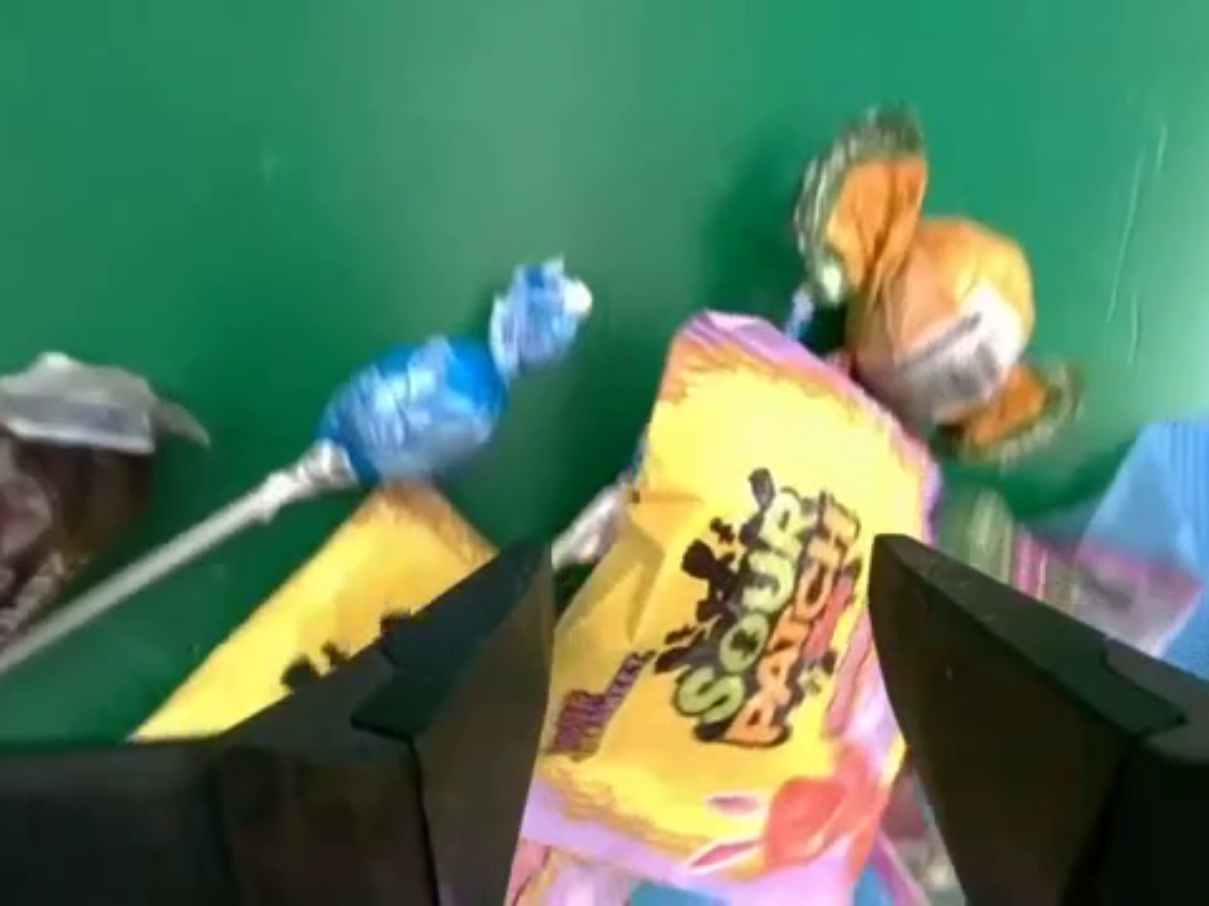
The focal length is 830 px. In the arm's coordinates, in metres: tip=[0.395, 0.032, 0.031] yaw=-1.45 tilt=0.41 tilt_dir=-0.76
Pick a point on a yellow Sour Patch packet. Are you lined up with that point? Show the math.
Yellow Sour Patch packet: at (754, 585)
Spot straight below the gripper: (703, 589)
Gap right in the picture ≈ 0.009 m
Gap up in the picture ≈ 0.000 m
Picture right, in the arm's axes = (cos(yaw), sin(yaw)) = (cos(-1.45), sin(-1.45)) = (0.121, -0.993)
Picture up, in the arm's axes = (-sin(yaw), cos(yaw)) = (0.993, 0.121)
Move = gap right * picture right + gap up * picture up = 0.009 * (0.121, -0.993) + 0.000 * (0.993, 0.121) = (0.001, -0.009) m
Target = tip + move = (0.395, 0.032) + (0.001, -0.009) = (0.396, 0.023) m
Distance to move = sqrt(0.001^2 + (-0.009)^2) = 0.009 m
Lined up (within 0.02 m)? 0.009 < 0.02, so yes
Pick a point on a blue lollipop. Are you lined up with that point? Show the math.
Blue lollipop: at (411, 403)
Spot straight below the gripper: (703, 589)
Gap right in the picture ≈ -0.036 m
Gap up in the picture ≈ 0.025 m
Picture right, in the arm's axes = (cos(yaw), sin(yaw)) = (cos(-1.45), sin(-1.45)) = (0.121, -0.993)
Picture up, in the arm's axes = (-sin(yaw), cos(yaw)) = (0.993, 0.121)
Move = gap right * picture right + gap up * picture up = -0.036 * (0.121, -0.993) + 0.025 * (0.993, 0.121) = (0.020, 0.039) m
Target = tip + move = (0.395, 0.032) + (0.020, 0.039) = (0.415, 0.071) m
Distance to move = sqrt(0.020^2 + 0.039^2) = 0.044 m
Lined up (within 0.02 m)? 0.044 >= 0.02, so no
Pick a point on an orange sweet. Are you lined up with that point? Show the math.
Orange sweet: at (938, 298)
Spot straight below the gripper: (703, 589)
Gap right in the picture ≈ 0.045 m
Gap up in the picture ≈ 0.041 m
Picture right, in the arm's axes = (cos(yaw), sin(yaw)) = (cos(-1.45), sin(-1.45)) = (0.121, -0.993)
Picture up, in the arm's axes = (-sin(yaw), cos(yaw)) = (0.993, 0.121)
Move = gap right * picture right + gap up * picture up = 0.045 * (0.121, -0.993) + 0.041 * (0.993, 0.121) = (0.046, -0.040) m
Target = tip + move = (0.395, 0.032) + (0.046, -0.040) = (0.441, -0.008) m
Distance to move = sqrt(0.046^2 + (-0.040)^2) = 0.061 m
Lined up (within 0.02 m)? 0.061 >= 0.02, so no
